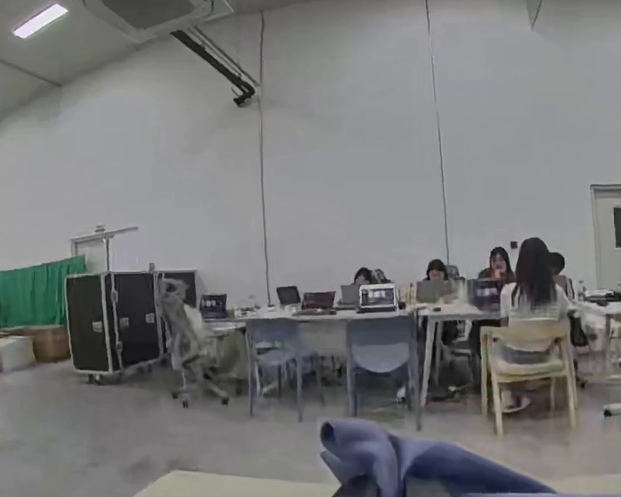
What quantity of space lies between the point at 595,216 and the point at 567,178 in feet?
2.154

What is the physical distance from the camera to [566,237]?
4.969 meters

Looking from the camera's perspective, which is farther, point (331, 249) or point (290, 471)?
point (331, 249)

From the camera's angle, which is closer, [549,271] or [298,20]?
[549,271]

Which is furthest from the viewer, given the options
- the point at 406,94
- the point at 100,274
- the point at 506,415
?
the point at 406,94

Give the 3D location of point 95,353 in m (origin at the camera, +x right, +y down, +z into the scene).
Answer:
(-2.568, 1.149, 4.593)

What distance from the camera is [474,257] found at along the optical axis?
5324mm

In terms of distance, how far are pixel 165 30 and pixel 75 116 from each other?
17.855 feet

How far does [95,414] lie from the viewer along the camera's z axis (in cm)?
348.8

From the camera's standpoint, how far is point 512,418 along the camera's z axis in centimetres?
258.6

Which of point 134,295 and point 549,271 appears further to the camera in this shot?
point 134,295

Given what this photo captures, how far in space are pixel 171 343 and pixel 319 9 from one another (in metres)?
5.459

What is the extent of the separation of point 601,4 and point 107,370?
851.5cm

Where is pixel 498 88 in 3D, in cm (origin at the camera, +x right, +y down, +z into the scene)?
(252.4, -232.4, 535.8)

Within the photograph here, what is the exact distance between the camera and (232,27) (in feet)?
21.911

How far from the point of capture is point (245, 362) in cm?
397.4

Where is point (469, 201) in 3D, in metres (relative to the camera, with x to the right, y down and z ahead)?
(2.088, -0.664, 5.393)

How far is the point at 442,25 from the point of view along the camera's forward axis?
18.530 ft

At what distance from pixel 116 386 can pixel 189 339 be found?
172.7 centimetres

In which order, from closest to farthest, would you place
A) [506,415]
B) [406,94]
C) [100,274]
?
[506,415] < [100,274] < [406,94]

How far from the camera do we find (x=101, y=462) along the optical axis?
2395 mm

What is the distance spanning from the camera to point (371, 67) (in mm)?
5927

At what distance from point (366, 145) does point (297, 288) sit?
7.249 ft
